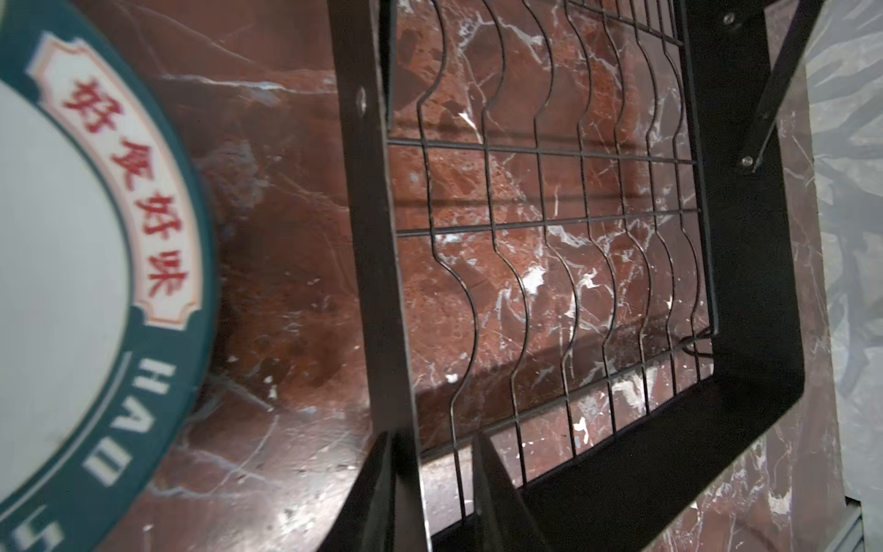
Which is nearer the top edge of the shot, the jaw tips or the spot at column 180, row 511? the jaw tips
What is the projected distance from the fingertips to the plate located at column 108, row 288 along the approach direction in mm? ~27 mm
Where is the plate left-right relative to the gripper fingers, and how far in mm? 110 mm left
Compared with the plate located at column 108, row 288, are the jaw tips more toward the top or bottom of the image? bottom
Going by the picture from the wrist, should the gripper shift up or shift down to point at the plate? up
